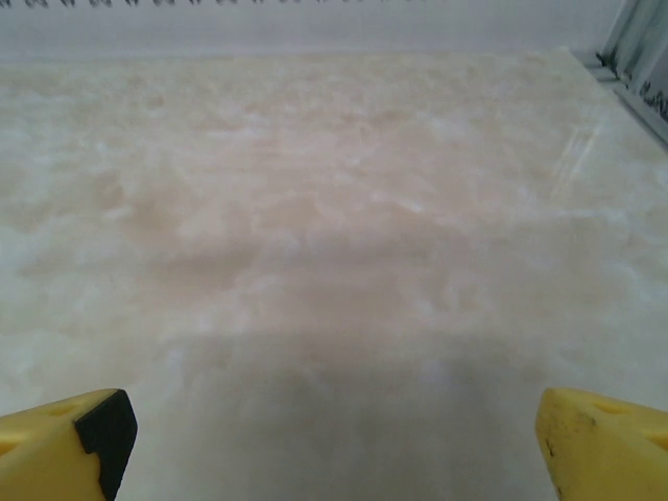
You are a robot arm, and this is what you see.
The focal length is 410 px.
* **closer one (the spot at pixel column 571, row 138, the spot at pixel column 537, row 237):** the spot at pixel column 537, row 237
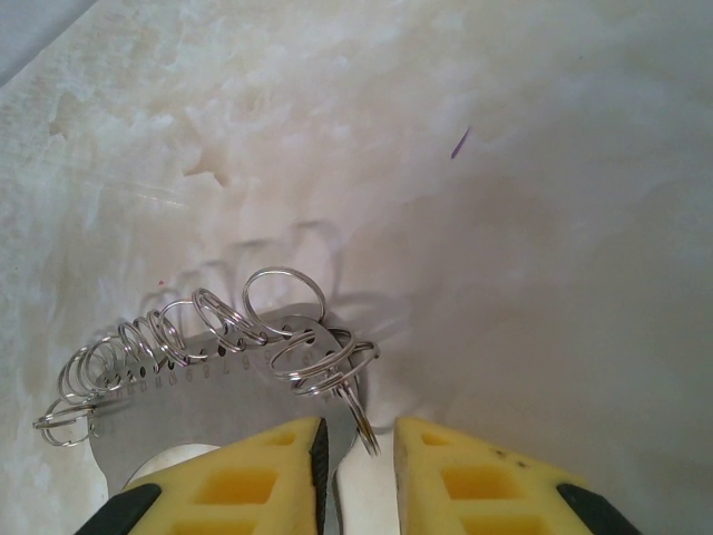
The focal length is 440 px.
* **closer one (the spot at pixel column 661, row 398, the spot at pixel column 106, row 467):** the spot at pixel column 661, row 398
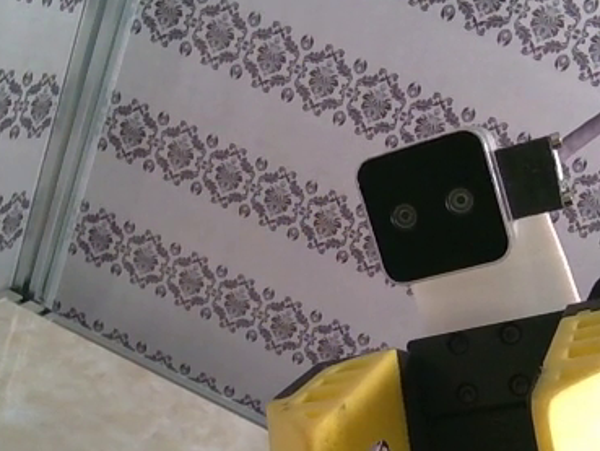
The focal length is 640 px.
* **closer one (the spot at pixel column 483, row 372, the spot at pixel column 124, row 360):** the spot at pixel column 483, row 372
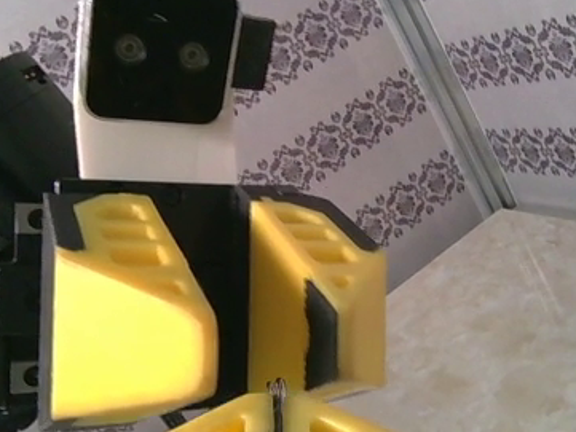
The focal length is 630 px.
* **closer one (the spot at pixel column 489, row 415, the spot at pixel column 56, row 359):** the spot at pixel column 56, row 359
